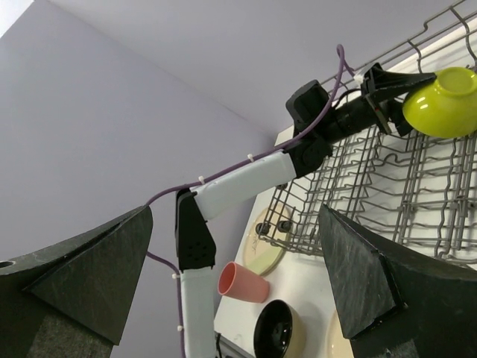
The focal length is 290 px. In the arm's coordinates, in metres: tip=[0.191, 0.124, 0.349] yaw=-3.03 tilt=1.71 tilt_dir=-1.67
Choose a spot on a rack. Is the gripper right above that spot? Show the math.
Rack: pixel (408, 188)
Going straight down, the gripper lands: right of the image
Gap right in the image ≈ -0.014 m
Gap up in the image ≈ 0.275 m
Image right, in the arm's axes = (cos(yaw), sin(yaw)) = (cos(-3.03), sin(-3.03)) = (-0.994, -0.111)
Image up, in the arm's axes = (-sin(yaw), cos(yaw)) = (0.111, -0.994)
Move = gap right * image right + gap up * image up = -0.014 * (-0.994, -0.111) + 0.275 * (0.111, -0.994) = (0.044, -0.272) m
Target = tip + move = (0.191, 0.124) + (0.044, -0.272) = (0.235, -0.148) m
Distance to move = sqrt(0.044^2 + (-0.272)^2) = 0.276 m
Lined up (within 0.02 m)? 0.276 >= 0.02, so no
